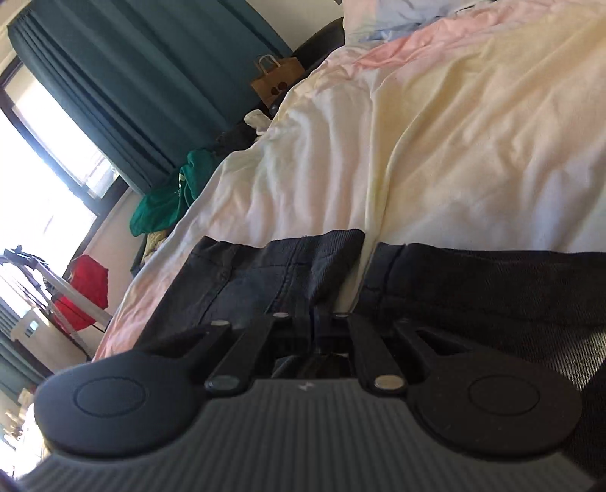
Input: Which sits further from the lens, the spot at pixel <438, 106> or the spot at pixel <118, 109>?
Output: The spot at pixel <118, 109> is more distant.
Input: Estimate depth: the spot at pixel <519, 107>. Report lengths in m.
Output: Maybe 0.146 meters.
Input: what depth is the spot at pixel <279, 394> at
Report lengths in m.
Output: The spot at pixel <279, 394> sits about 0.053 meters away.
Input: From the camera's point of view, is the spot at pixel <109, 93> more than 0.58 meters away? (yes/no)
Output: yes
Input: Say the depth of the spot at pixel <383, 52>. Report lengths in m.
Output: About 0.426 meters.
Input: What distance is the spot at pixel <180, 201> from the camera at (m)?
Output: Somewhere near 1.195 meters.
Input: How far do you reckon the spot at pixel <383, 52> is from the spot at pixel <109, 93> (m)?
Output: It comes to 1.501 meters.
